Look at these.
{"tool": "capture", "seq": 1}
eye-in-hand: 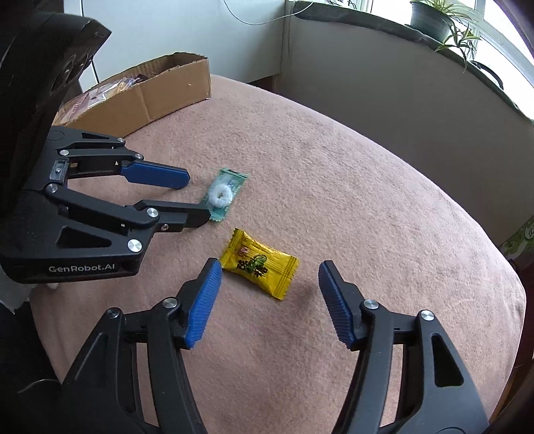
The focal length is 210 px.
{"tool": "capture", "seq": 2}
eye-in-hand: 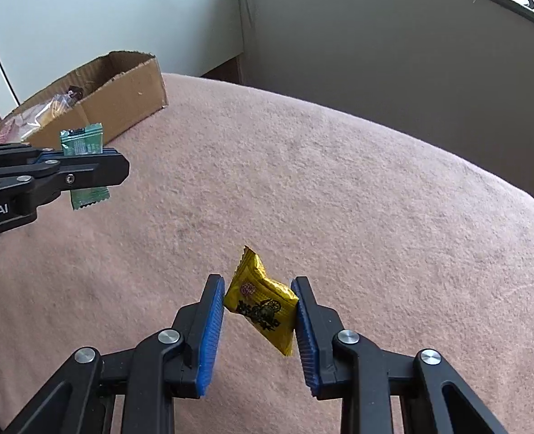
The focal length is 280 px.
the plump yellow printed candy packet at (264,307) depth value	4.1 inches
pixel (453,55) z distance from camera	16.9 inches
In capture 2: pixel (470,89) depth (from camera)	18.1 inches
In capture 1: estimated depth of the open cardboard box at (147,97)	7.5 inches
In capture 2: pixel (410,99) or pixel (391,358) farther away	Pixel (410,99)
